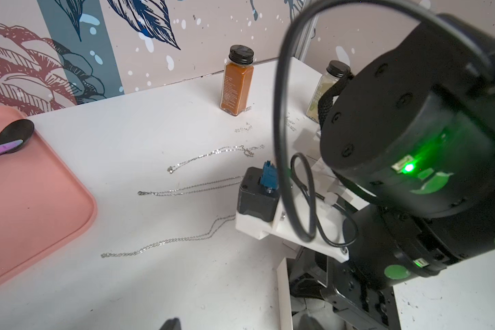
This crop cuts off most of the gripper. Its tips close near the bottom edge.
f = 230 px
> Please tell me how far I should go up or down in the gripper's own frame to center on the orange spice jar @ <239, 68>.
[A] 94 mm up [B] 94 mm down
[A] 94 mm up
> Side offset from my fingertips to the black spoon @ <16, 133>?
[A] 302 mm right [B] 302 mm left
[B] 302 mm left
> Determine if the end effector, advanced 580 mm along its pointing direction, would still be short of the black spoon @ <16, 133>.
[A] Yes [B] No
[B] No
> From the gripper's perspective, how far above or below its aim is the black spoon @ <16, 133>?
19 mm up
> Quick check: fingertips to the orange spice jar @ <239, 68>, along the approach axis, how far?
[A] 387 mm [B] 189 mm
[A] 387 mm
